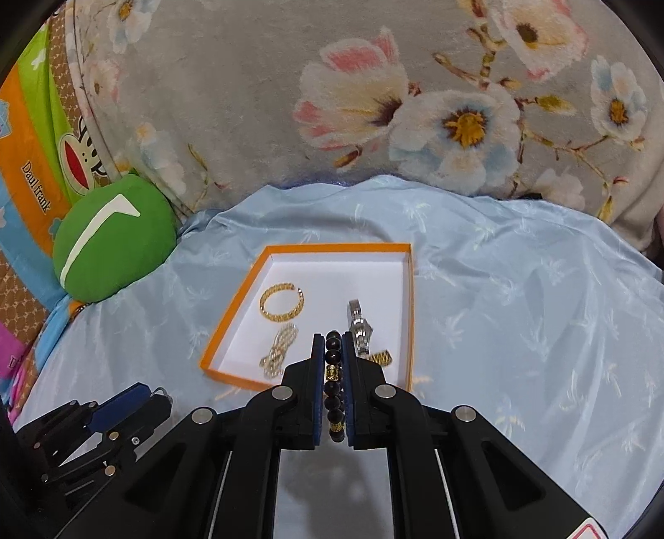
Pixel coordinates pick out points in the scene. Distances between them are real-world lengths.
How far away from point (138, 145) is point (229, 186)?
0.830 feet

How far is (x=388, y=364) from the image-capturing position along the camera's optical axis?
9.16 inches

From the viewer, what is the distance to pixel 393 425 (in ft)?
0.208

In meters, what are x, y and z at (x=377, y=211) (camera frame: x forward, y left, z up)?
(0.355, -0.064, 0.082)

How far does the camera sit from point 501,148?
12.17 inches

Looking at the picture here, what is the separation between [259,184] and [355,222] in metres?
0.221

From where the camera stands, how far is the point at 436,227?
1.094 feet

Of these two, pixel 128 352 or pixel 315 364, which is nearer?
pixel 315 364

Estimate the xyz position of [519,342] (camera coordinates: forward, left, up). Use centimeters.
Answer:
(21.3, -19.8, -7.6)

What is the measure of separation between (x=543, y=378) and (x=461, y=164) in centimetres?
32.7

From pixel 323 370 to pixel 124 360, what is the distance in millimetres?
359

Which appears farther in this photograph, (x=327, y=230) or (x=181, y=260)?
(x=181, y=260)

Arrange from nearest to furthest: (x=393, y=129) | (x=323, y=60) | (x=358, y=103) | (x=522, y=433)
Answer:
(x=522, y=433) < (x=323, y=60) < (x=358, y=103) < (x=393, y=129)

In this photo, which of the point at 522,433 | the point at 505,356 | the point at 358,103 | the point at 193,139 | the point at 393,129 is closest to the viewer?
the point at 522,433

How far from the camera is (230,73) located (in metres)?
0.295

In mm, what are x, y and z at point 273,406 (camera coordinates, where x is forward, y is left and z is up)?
(70, 18, -42)

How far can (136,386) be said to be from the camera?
0.419 feet

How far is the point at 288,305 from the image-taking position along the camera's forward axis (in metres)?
0.314

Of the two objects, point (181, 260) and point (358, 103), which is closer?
point (358, 103)

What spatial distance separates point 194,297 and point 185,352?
0.099 meters

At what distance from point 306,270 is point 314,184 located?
0.160m

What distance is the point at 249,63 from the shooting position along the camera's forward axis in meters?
0.282

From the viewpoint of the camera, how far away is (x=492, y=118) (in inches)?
10.82
